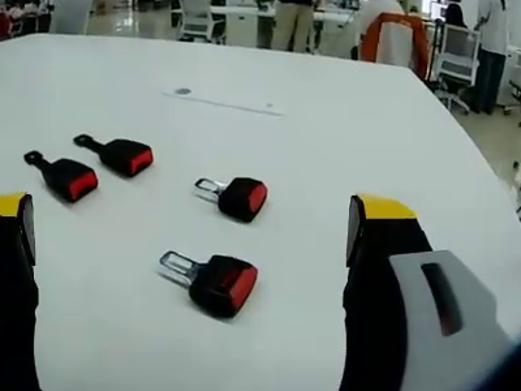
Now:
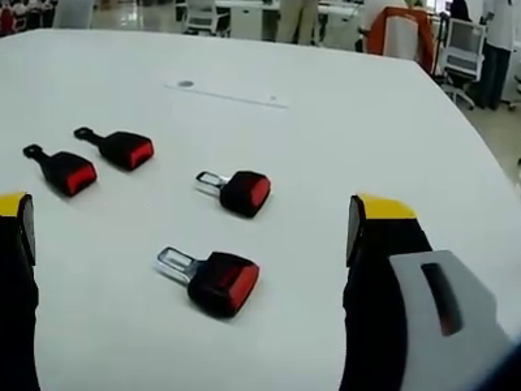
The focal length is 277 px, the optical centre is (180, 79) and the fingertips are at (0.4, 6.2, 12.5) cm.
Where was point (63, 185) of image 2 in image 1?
[64, 191]
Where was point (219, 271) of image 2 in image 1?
[220, 274]
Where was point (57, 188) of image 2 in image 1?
[59, 194]
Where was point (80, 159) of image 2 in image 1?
[81, 166]
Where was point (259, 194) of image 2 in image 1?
[257, 200]
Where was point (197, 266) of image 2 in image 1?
[198, 269]
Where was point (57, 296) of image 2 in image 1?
[57, 298]
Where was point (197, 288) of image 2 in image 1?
[198, 290]
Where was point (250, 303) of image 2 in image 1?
[250, 303]
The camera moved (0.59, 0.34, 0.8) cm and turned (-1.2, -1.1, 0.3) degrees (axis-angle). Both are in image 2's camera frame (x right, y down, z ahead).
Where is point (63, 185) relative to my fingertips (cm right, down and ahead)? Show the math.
Match in image 1: (64, 191)
Lens distortion: too large to triangulate
Depth by eye ≈ 29.5 cm
Right of the camera ≈ -14.1 cm
Down from the camera ≈ 12.8 cm
Offset = (right, down, depth) − fingertips = (-14.1, 12.8, 29.5) − (0.4, 6.2, 12.5) = (-14.5, 6.6, 17.0) cm
Between the fingers? no
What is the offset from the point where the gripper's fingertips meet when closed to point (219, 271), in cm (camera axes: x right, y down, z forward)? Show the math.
Match in image 1: (220, 274)
Lens distortion: too large to triangulate
Depth by eye ≈ 17.7 cm
Right of the camera ≈ 3.1 cm
Down from the camera ≈ 15.1 cm
Offset = (right, down, depth) − fingertips = (3.1, 15.1, 17.7) − (0.4, 6.2, 12.5) = (2.7, 8.9, 5.2) cm
Between the fingers? no
